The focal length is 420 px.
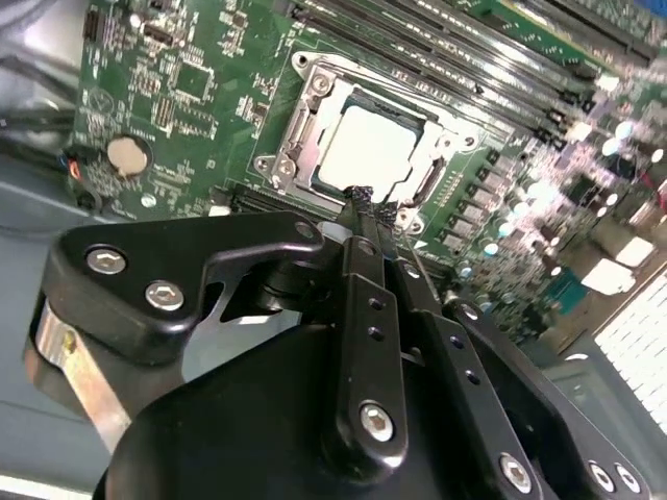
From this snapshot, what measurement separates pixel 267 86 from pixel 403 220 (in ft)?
0.331

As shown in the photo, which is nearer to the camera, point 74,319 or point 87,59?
point 74,319

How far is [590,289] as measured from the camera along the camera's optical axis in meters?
0.249

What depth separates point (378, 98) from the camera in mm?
203

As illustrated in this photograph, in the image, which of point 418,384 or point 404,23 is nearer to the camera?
point 418,384

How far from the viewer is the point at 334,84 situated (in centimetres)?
19.5

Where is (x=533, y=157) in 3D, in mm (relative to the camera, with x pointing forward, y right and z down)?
(220, 108, -48)

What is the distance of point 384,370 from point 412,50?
0.165 meters

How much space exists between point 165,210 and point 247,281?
15.1 cm

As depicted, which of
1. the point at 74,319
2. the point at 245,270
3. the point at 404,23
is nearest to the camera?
the point at 74,319

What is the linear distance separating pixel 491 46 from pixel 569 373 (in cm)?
17.7

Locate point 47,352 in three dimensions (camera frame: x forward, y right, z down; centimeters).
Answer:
(7.6, -5.3, 1.9)

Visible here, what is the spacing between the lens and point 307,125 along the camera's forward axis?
0.671 feet

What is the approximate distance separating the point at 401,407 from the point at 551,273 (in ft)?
0.705

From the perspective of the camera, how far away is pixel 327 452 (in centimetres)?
6.1

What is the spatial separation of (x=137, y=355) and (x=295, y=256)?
0.048 meters

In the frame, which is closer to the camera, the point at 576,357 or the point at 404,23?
the point at 404,23

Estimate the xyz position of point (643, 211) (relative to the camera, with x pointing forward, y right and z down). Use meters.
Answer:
(0.220, 0.167, -0.019)

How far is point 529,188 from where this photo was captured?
8.69 inches

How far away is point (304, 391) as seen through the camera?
7.1 centimetres

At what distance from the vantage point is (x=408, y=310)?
105 mm

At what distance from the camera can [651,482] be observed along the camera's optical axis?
6.85 inches

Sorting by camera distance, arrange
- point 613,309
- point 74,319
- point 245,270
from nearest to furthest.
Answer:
point 74,319
point 245,270
point 613,309
